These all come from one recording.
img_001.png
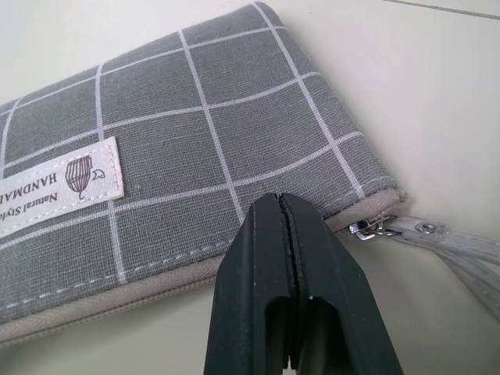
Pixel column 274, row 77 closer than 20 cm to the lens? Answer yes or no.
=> Yes
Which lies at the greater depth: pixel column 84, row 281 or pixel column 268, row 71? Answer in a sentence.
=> It's pixel column 268, row 71.
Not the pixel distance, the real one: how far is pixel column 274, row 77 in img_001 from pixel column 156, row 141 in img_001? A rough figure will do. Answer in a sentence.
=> That's roughly 5 cm.
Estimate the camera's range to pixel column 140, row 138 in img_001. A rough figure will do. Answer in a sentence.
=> The depth is 11 cm.
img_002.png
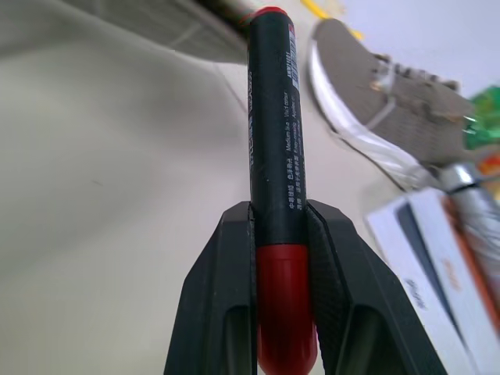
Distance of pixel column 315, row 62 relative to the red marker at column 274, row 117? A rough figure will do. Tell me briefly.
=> About 26 cm.
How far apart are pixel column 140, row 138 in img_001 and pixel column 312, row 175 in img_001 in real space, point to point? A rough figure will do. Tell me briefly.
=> Looks like 6 cm.
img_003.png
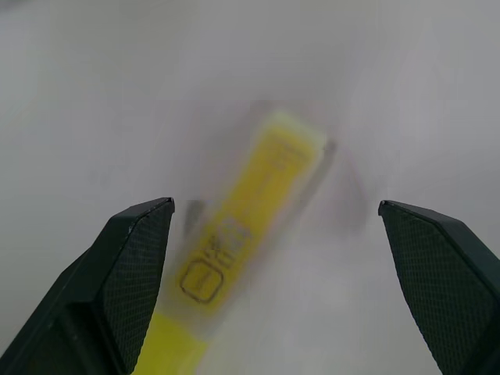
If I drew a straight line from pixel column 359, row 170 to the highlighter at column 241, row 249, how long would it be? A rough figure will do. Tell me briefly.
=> ~5 cm
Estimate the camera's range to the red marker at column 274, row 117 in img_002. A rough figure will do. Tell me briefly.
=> Close to 10 cm.
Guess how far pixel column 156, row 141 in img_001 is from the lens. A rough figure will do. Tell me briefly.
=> 11 cm from the camera.
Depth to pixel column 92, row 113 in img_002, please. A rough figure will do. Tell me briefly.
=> 18 cm from the camera.
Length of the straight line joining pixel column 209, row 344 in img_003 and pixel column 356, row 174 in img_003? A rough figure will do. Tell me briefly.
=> Somewhere around 8 cm.
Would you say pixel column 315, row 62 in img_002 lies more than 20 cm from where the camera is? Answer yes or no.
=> Yes
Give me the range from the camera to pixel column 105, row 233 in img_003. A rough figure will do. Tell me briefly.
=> Close to 7 cm.
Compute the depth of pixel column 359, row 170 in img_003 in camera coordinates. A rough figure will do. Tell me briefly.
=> Looks like 11 cm.
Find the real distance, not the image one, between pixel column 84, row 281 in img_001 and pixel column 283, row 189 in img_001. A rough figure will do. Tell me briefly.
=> roughly 7 cm
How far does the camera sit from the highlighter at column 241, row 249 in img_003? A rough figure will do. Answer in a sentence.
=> I'd estimate 10 cm.
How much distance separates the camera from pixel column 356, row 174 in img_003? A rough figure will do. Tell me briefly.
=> 11 cm or so.
